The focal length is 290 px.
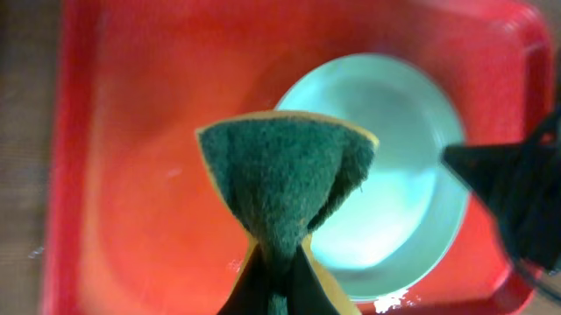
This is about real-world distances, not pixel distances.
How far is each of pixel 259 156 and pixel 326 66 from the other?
0.545 ft

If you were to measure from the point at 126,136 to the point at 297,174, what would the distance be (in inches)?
6.11

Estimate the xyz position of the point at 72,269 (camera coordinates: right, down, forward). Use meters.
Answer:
(-0.130, 0.069, 0.175)

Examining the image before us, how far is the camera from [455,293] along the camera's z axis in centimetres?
26.8

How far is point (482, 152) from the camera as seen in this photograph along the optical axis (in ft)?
0.726

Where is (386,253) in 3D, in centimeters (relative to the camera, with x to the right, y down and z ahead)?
(9.0, 8.2, 24.5)

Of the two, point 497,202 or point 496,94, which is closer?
point 497,202

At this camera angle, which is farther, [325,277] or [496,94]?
[496,94]

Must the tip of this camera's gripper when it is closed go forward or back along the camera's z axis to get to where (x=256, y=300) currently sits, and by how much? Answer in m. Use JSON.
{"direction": "back", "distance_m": 0.034}

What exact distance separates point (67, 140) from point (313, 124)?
174mm

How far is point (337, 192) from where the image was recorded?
0.271 feet

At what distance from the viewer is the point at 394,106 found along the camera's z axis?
0.796ft

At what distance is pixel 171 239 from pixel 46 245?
0.074 m

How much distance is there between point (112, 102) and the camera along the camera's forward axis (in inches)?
7.27

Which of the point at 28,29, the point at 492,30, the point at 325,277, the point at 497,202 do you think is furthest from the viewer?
the point at 492,30

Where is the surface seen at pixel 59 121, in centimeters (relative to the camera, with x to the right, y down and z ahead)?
(-13.9, -2.3, 17.6)

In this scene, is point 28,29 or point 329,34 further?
point 329,34

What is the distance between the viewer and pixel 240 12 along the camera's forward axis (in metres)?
0.208

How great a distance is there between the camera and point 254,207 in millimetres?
78

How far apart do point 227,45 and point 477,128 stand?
0.807ft

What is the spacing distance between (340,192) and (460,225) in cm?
24.8

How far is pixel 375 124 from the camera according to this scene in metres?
0.238

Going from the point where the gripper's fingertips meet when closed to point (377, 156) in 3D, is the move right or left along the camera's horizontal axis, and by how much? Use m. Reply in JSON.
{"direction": "right", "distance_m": 0.082}

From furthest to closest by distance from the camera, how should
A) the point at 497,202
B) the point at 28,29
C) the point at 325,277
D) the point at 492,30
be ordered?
the point at 492,30 > the point at 497,202 > the point at 28,29 > the point at 325,277

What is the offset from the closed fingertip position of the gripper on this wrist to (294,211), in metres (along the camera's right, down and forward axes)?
(0.005, -0.019, -0.018)

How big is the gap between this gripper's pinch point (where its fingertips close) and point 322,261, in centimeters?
14.3

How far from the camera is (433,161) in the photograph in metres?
0.256
